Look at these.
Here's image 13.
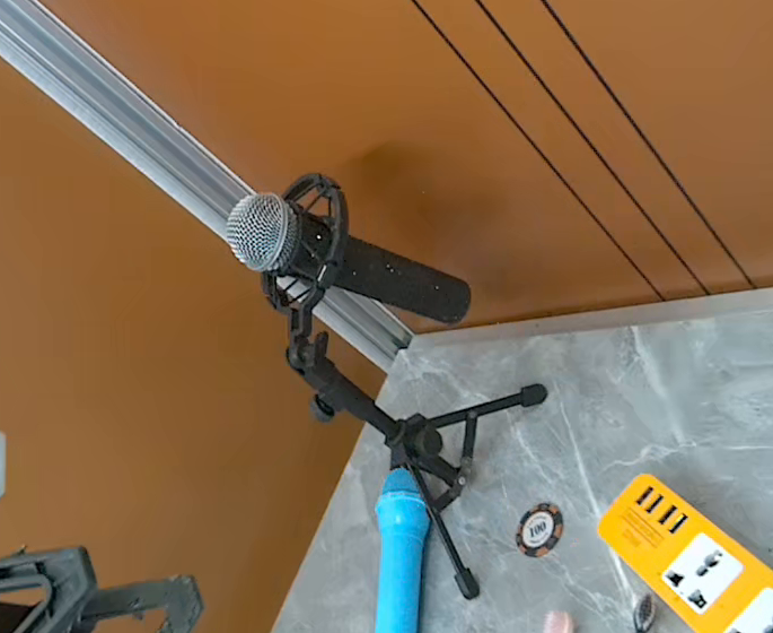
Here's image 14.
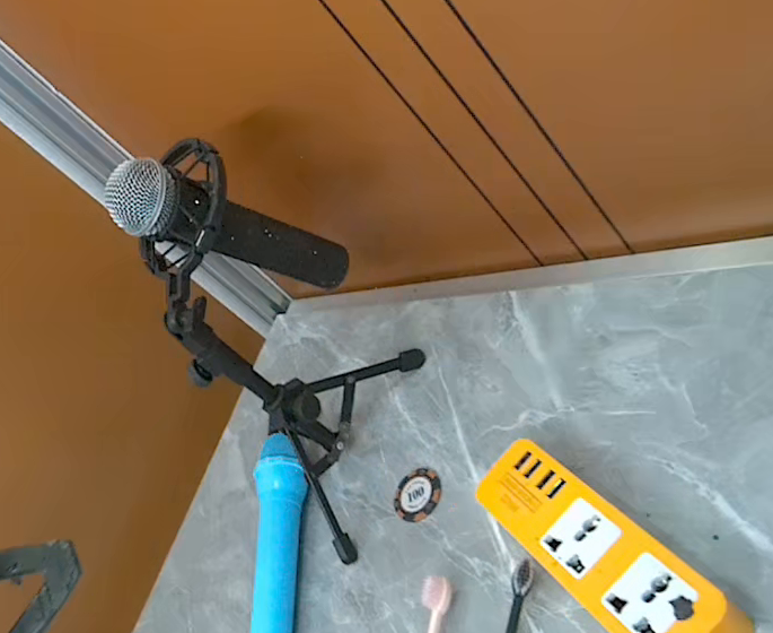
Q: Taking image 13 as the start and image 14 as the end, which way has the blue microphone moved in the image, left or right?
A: Left.
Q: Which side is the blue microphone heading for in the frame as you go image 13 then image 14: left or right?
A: Left.
